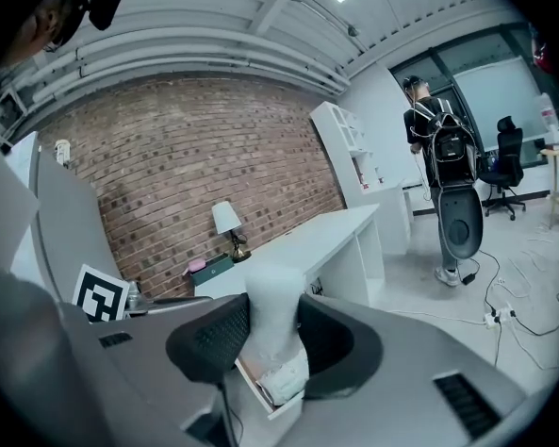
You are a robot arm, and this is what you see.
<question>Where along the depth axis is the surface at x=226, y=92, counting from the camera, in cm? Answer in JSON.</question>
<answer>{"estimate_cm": 106.2}</answer>
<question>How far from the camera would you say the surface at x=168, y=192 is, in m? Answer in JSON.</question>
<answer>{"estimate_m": 0.784}</answer>
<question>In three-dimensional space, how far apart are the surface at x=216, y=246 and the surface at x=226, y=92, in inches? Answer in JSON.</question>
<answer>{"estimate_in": 58.1}</answer>
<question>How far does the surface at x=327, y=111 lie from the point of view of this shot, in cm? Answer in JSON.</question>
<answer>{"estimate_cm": 145.3}</answer>
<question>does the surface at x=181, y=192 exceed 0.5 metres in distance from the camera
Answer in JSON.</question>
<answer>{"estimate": true}</answer>
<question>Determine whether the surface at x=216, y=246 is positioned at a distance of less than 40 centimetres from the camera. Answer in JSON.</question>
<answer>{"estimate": false}</answer>
